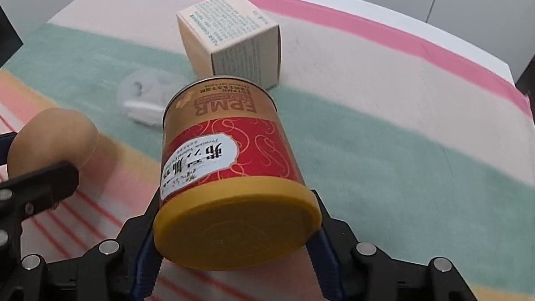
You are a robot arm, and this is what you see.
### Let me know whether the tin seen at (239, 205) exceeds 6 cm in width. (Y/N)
N.

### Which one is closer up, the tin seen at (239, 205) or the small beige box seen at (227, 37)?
tin

